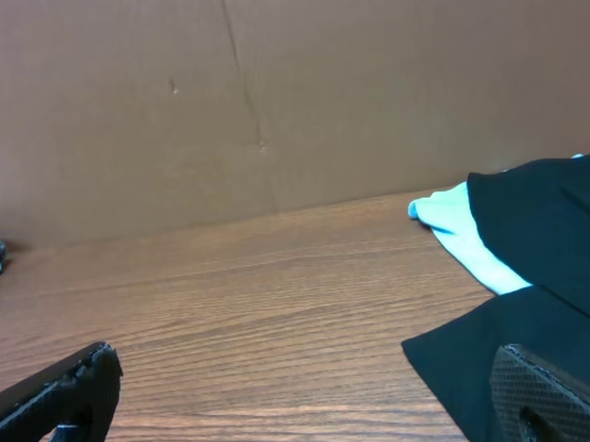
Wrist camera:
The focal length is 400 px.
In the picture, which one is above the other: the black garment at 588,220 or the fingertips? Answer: The black garment at 588,220
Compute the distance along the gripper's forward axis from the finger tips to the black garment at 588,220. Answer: Approximately 28.6 cm
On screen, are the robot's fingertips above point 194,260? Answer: No
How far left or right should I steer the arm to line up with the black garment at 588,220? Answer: 27.8 cm to the right
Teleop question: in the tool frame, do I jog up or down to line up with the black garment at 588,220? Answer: Down
